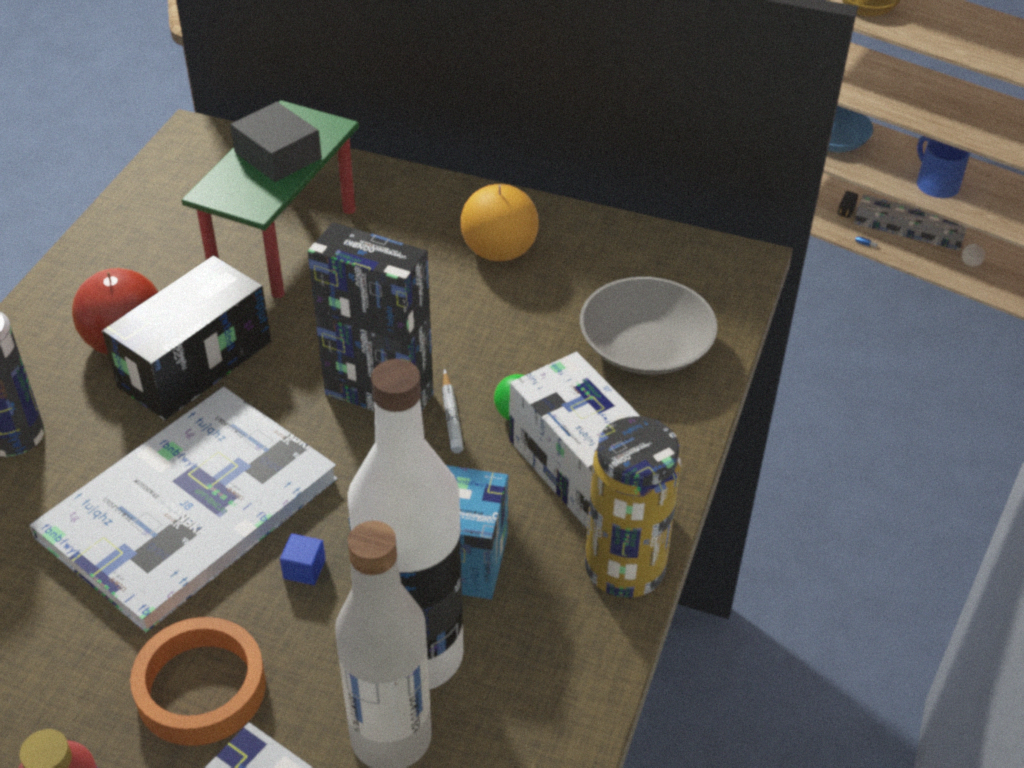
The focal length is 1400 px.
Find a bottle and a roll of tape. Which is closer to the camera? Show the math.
Bottle: pixel (383, 655), depth ~ 90.9 cm
Roll of tape: pixel (212, 720), depth ~ 101.0 cm
Comparison: 90.9 < 101.0
Answer: bottle
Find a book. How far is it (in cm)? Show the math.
Location: (183, 506)
Edges: (85, 580), (278, 425)
Size in pixels = sqrt((278 - 85)**2 + (580 - 425)**2) = 248 px
Physical size ~ 21.2 cm
Depth = focal length * physical size / size in pixels = 1400 * 21.2 / 248 = 119.7 cm
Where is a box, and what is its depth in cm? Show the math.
Location: (369, 310)
Edges: (316, 319), (429, 314)
Size in pixels = sqrt((429 - 316)**2 + (319 - 314)**2) = 113 px
Physical size ~ 9.9 cm
Depth = focal length * physical size / size in pixels = 1400 * 9.9 / 113 = 122.7 cm
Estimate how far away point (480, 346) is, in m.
1.322
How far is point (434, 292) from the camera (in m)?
1.375
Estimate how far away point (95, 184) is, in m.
2.651
